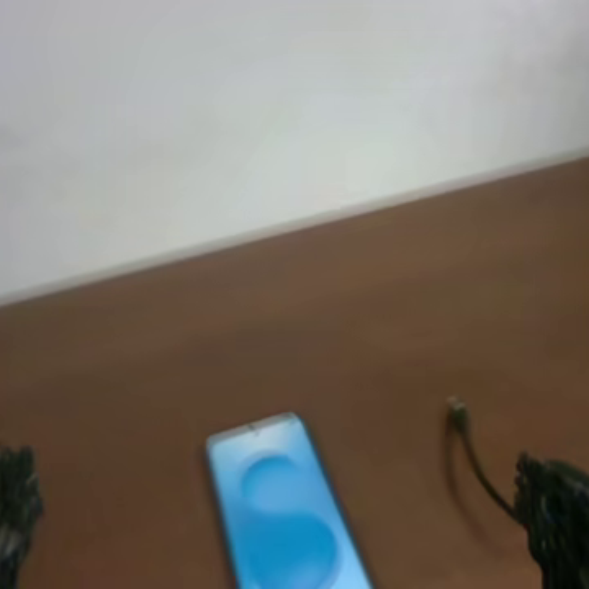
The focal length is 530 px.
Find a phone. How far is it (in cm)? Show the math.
Pixel: (293, 550)
Edges: (227, 531), (335, 498)
Size in the image = sqrt((335 - 227)^2 + (531 - 498)^2) = 113 px
True size: about 7.4 cm
Distance = focal length * true size / size in the image = 530 * 7.4 / 113 = 34.7 cm
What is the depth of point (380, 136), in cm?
61.7
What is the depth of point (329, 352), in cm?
47.1
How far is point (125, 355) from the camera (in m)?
0.49
